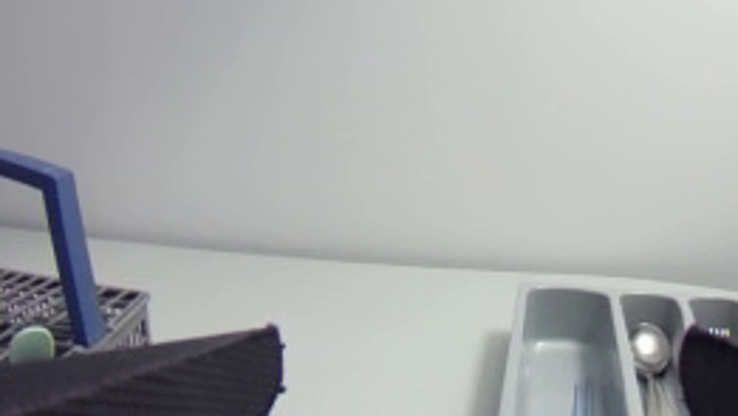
(1) Give me the range from the camera to the spot at [408, 80]. Give it in mm.
Solution: I'd say 777 millimetres.
(2) How far away from the viewer does the spot at [671, 12] sit? Give it in mm.
Solution: Maybe 699 millimetres.
(3) The spot at [9, 253] is further than the spot at [688, 12] by how much? Give it in mm.
Solution: The gap is 120 millimetres.
